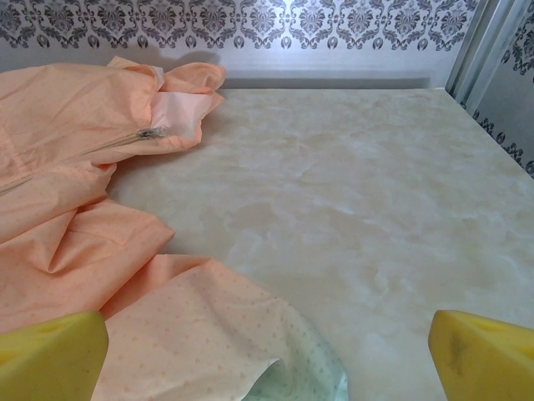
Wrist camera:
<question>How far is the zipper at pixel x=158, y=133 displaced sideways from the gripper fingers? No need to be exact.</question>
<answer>Left by 99 mm</answer>
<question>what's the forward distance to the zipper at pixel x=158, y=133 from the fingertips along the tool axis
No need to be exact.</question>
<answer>230 mm</answer>
